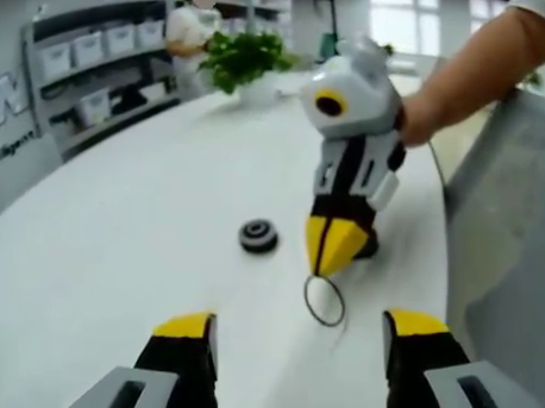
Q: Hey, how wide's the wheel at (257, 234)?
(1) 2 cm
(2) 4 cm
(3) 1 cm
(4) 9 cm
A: 2
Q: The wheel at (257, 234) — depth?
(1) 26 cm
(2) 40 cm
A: 1
